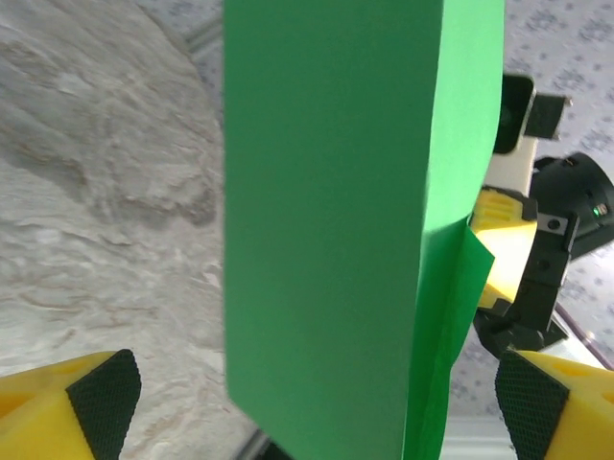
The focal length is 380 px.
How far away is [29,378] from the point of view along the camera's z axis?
0.244 feet

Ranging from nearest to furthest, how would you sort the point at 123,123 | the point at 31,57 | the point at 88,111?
the point at 31,57 < the point at 88,111 < the point at 123,123

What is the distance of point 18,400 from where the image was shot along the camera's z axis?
0.070 meters

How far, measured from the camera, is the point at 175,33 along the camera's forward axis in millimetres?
753

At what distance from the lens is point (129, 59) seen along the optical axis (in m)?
0.563

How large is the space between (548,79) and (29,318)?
77.8cm

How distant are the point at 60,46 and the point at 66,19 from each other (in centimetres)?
5.5

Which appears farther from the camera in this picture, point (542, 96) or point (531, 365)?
point (542, 96)

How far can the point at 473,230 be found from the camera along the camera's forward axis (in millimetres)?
138

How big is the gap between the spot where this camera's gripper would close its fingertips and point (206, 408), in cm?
39.7

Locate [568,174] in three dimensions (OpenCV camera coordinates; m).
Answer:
(0.176, -0.038, 0.255)

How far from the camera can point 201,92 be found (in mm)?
763

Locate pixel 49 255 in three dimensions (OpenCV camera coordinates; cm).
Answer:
(-23.0, 2.2, 32.7)

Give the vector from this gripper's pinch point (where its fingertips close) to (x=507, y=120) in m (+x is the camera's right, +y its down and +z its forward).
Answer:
(0.102, -0.093, 0.105)

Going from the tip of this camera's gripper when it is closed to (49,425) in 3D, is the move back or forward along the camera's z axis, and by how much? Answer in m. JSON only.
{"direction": "back", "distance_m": 0.029}

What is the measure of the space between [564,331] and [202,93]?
2.366 ft

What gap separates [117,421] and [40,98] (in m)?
0.421

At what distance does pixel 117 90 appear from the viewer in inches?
19.92

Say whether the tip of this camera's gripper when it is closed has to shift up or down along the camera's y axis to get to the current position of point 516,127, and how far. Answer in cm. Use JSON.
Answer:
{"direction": "up", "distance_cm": 8.9}

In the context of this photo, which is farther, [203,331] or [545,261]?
[203,331]

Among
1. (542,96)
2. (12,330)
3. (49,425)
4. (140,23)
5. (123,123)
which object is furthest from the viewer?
(140,23)

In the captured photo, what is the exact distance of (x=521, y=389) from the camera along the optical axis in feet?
0.272

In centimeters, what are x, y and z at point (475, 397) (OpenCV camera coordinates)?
(28.6, 29.2, 65.3)

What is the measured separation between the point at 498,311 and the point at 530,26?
0.660 meters

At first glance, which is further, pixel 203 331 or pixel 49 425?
pixel 203 331

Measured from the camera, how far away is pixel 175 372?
0.407m

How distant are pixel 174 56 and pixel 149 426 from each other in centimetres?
63.5
